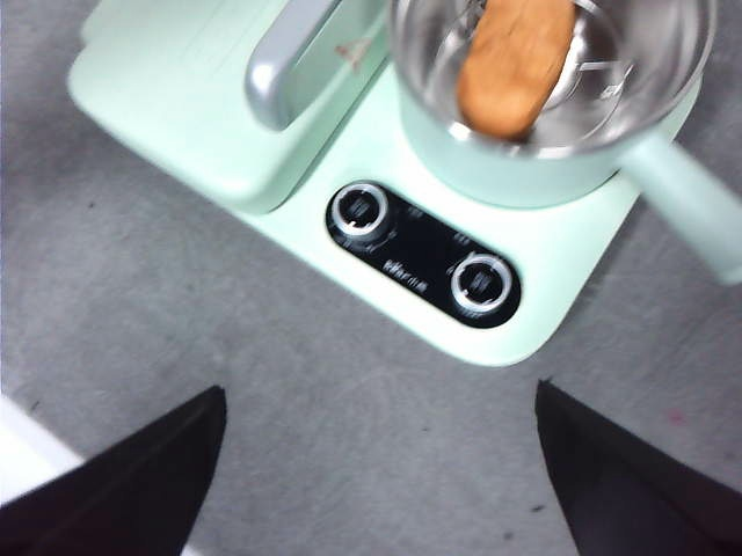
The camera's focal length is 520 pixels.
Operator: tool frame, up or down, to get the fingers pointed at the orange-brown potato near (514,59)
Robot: up
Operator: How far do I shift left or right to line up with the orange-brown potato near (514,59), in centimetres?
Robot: right 6.4
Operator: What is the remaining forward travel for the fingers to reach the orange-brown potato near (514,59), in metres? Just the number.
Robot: 0.169
